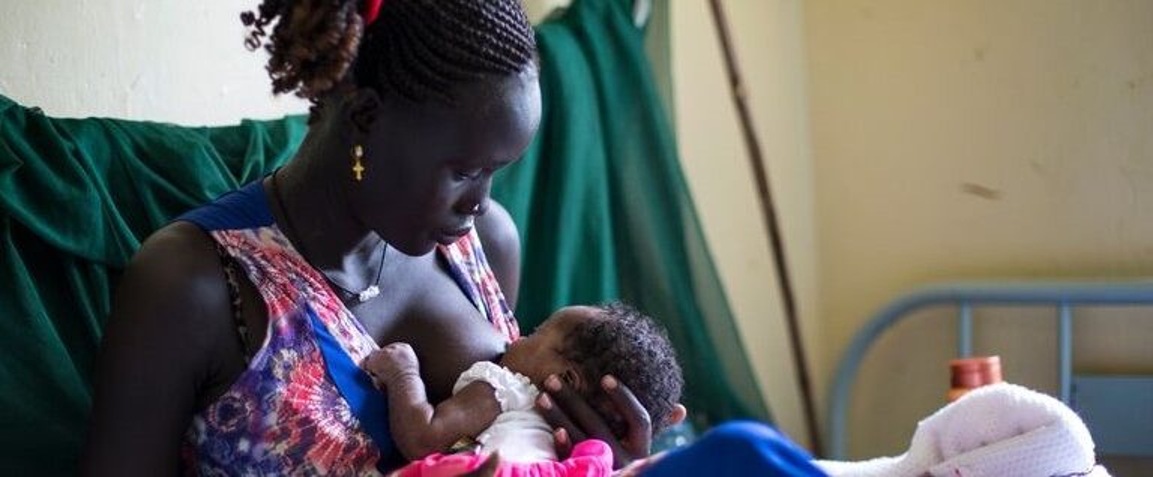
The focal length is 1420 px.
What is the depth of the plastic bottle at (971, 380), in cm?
151.8
